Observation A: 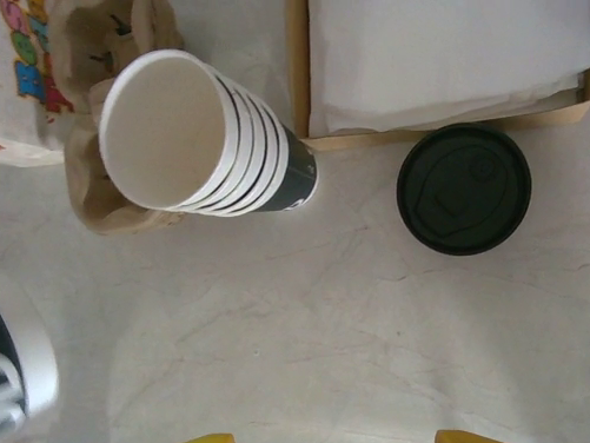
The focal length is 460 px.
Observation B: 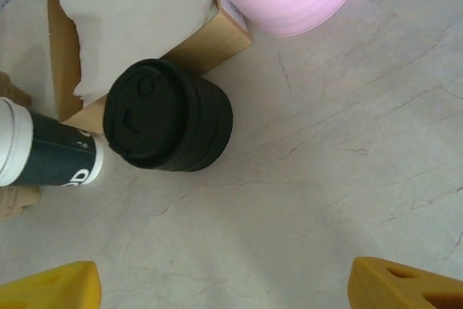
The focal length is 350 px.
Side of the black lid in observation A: right.
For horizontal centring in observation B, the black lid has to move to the right.
